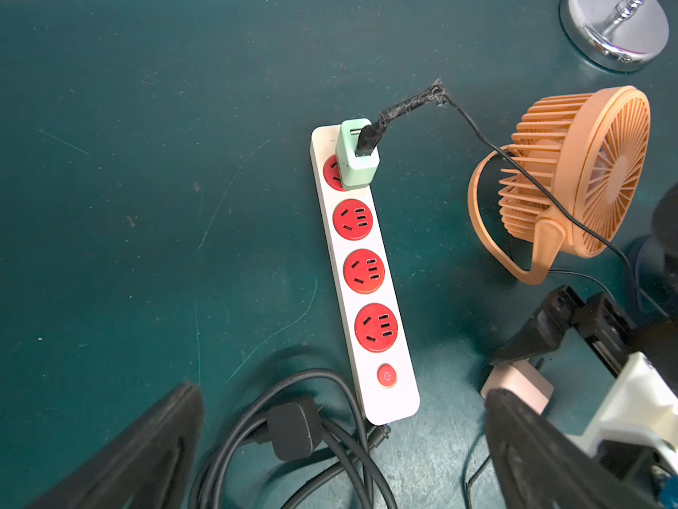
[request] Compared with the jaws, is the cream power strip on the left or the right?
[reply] Right, no doubt.
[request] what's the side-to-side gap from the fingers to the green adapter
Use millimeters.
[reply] That's 8 mm to the right.
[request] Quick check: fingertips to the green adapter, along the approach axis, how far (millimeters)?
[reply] Approximately 168 mm.
